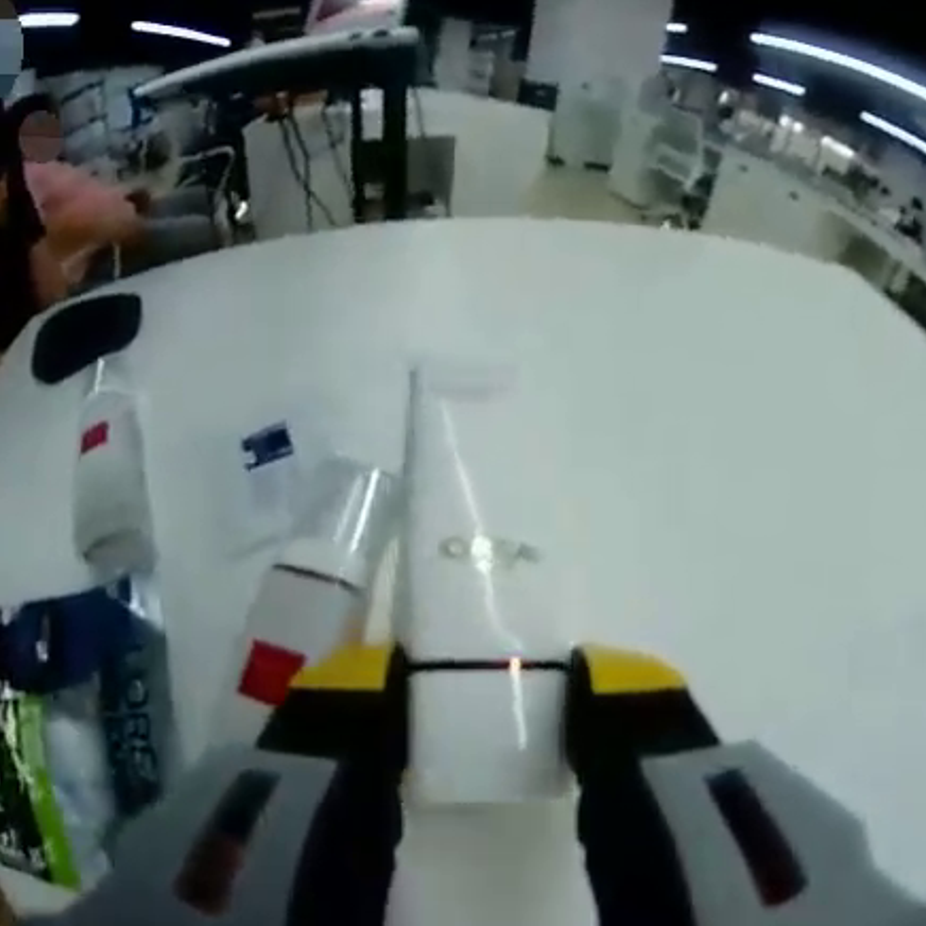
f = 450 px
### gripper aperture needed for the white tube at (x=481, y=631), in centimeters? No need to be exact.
Around 4 centimeters across.

